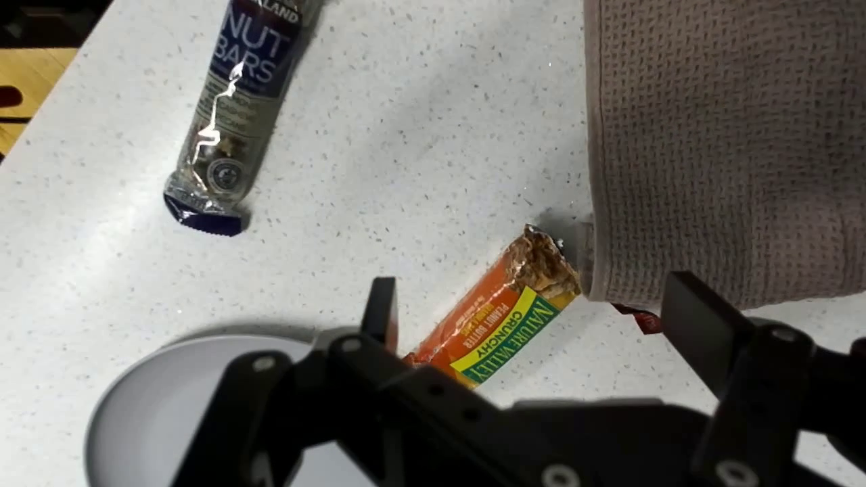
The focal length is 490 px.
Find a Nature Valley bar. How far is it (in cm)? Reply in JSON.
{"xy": [497, 317], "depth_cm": 27.1}
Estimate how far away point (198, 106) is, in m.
0.250
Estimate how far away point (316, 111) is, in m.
0.261
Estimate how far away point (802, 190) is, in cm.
20.6
